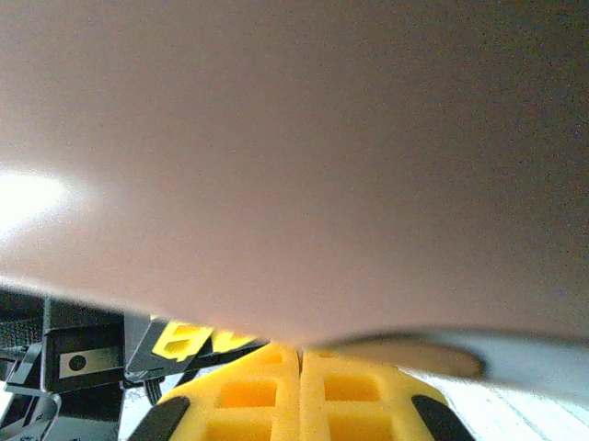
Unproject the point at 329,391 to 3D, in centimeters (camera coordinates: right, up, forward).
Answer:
(0.7, -3.4, 7.2)

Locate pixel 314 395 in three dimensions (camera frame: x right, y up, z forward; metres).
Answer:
(0.003, -0.032, 0.064)

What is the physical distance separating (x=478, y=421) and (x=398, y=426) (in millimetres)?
140

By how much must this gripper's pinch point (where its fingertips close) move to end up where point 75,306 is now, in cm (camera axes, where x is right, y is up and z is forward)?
(-9.4, -0.1, 5.7)

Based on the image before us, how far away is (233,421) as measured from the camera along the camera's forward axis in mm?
59

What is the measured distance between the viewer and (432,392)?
64 millimetres

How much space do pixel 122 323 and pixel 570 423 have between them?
0.177m

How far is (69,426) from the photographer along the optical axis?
0.707ft

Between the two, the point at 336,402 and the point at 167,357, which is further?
the point at 167,357

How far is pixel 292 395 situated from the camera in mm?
65

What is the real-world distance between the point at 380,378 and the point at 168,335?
0.077 m

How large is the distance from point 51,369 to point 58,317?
2.0 centimetres

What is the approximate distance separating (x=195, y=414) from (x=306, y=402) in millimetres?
19

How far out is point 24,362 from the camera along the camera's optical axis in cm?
20.3

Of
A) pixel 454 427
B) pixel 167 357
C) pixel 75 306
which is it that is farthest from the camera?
pixel 75 306

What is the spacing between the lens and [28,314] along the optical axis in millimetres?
193

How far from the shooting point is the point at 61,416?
212mm

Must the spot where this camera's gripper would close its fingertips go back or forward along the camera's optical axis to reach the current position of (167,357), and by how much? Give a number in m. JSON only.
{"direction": "forward", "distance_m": 0.035}

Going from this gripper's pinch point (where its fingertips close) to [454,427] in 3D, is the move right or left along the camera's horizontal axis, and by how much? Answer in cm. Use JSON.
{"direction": "right", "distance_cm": 2.3}

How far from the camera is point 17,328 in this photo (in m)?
0.190

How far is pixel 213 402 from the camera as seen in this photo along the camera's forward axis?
6.3 centimetres

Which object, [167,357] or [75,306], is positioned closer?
[167,357]

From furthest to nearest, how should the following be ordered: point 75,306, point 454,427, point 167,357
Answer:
point 75,306, point 167,357, point 454,427

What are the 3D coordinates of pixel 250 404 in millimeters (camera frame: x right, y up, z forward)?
(-9, -37, 72)

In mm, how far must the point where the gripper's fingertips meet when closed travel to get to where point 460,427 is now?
46
